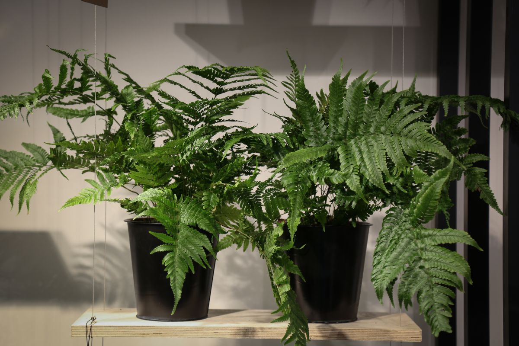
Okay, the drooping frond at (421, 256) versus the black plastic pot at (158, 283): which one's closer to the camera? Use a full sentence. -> In this photo, of the drooping frond at (421, 256) and the black plastic pot at (158, 283), the one closer to the camera is the drooping frond.
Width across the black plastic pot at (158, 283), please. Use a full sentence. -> The physical width of the black plastic pot at (158, 283) comes out to 17.5 cm.
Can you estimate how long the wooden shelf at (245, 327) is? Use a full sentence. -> End to end, the wooden shelf at (245, 327) spans about 58.5 cm.
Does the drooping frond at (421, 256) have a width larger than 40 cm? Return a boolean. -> False
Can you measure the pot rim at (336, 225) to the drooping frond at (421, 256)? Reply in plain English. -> Straight-line distance, the pot rim at (336, 225) to the drooping frond at (421, 256): 21.0 cm.
